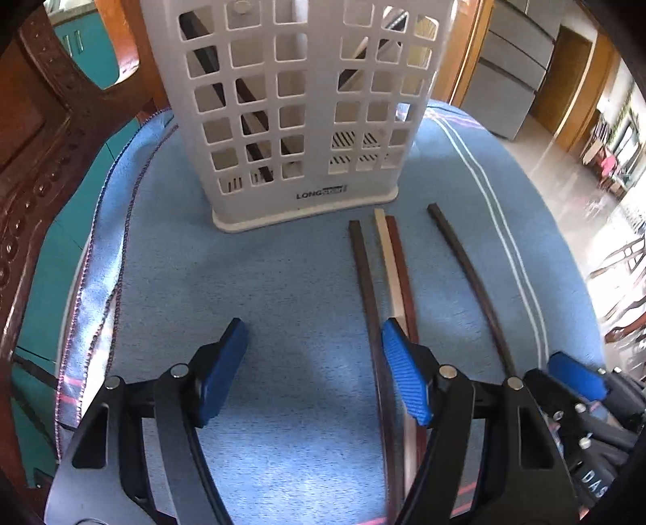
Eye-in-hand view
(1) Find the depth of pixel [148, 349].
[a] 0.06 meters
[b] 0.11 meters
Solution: b
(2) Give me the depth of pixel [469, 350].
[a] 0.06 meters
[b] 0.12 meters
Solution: b
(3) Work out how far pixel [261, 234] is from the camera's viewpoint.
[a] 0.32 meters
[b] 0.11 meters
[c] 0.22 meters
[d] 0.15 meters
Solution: d
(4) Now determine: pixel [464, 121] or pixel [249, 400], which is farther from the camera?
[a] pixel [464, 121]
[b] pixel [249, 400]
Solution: a
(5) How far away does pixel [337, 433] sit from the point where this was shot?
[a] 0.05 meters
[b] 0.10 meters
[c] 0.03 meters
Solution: b
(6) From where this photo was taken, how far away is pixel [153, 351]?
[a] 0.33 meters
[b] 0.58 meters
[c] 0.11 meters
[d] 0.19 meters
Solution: c
